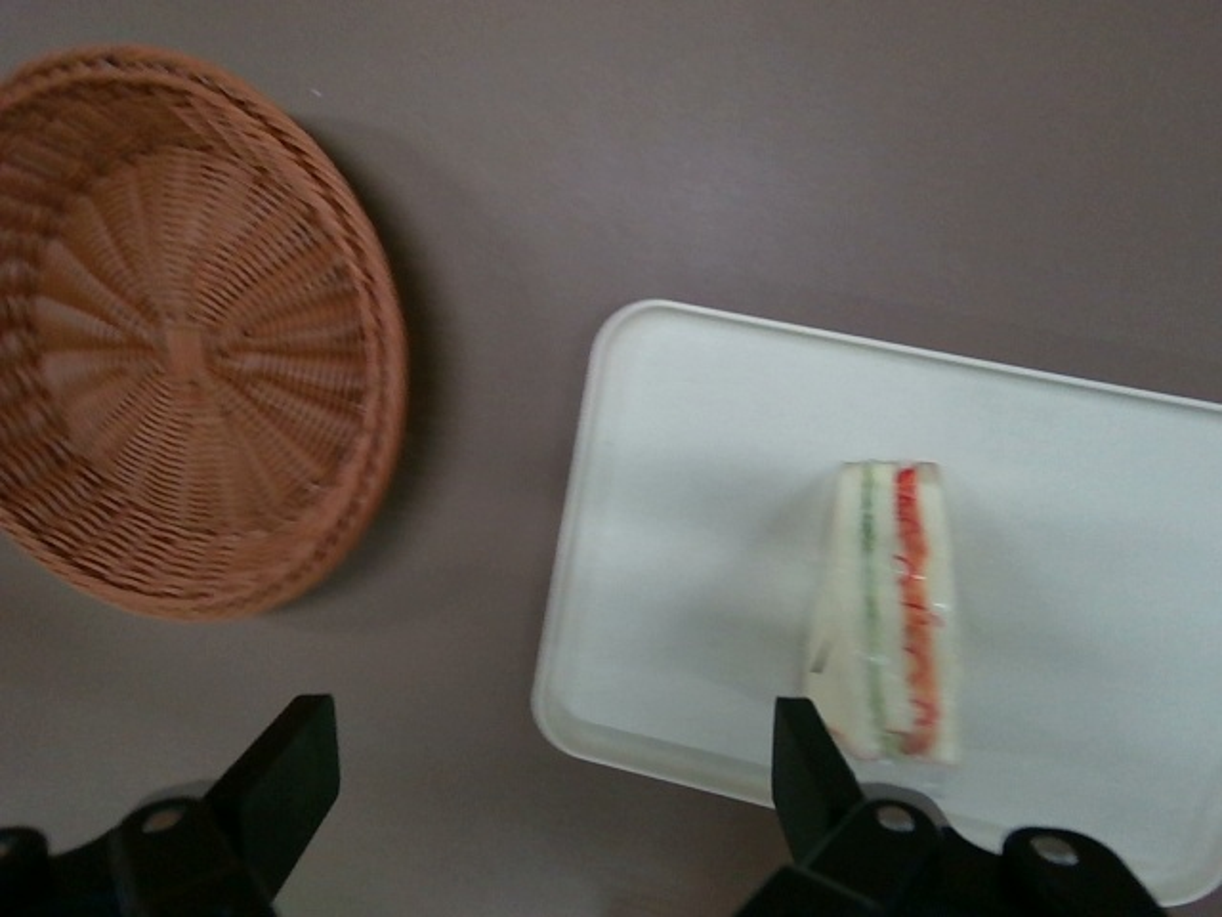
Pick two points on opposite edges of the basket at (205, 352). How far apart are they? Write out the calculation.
Physical size ≈ 27.9 cm
Opposite edges: (203, 63), (203, 618)
Size in pixels = 618 − 63 = 555 px
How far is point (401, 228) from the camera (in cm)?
39.9
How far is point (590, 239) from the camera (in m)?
0.384
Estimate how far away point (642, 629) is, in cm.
42.0
